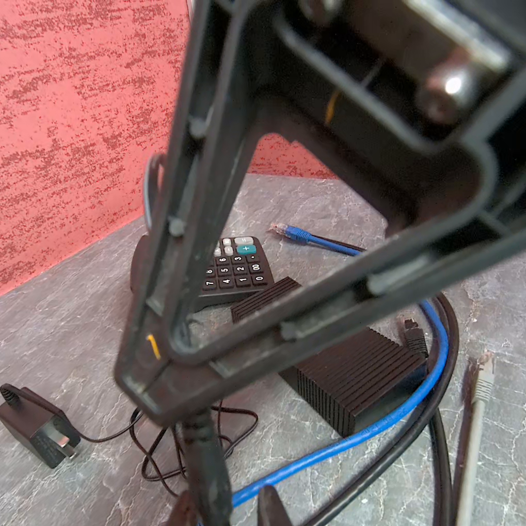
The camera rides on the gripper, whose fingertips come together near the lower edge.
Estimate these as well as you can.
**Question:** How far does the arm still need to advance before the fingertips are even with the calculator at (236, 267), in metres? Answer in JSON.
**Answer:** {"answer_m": 0.290}

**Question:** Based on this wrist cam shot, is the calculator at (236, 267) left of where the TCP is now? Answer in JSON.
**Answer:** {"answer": false}

